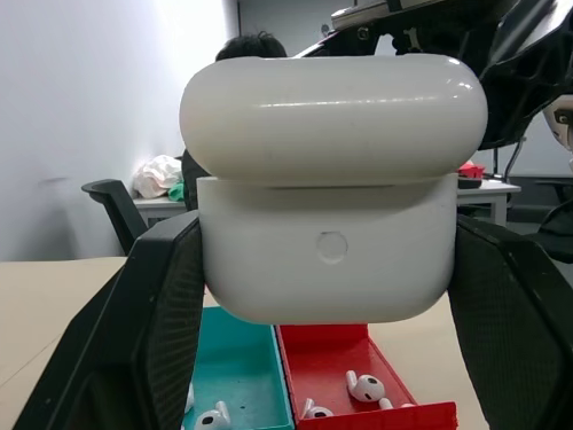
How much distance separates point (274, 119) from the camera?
7.3 cm

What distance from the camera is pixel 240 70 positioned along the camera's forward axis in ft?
0.25

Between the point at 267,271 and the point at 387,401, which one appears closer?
the point at 267,271

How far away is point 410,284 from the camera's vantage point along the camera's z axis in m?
0.09

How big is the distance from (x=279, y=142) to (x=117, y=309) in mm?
35

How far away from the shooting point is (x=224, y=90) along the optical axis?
2.98 inches

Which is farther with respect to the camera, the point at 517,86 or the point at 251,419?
the point at 251,419

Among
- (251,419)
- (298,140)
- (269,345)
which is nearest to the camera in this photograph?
(298,140)

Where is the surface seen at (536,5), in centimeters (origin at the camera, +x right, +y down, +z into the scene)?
(5.9, -5.0, 10.3)

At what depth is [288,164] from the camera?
3.00 inches

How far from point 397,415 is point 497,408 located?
0.14 meters

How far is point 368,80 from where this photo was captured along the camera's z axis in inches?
2.91

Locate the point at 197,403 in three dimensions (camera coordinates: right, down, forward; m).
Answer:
(-0.056, 0.119, 0.291)

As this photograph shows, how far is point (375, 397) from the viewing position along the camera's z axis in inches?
11.01

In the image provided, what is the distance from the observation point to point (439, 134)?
0.07 metres
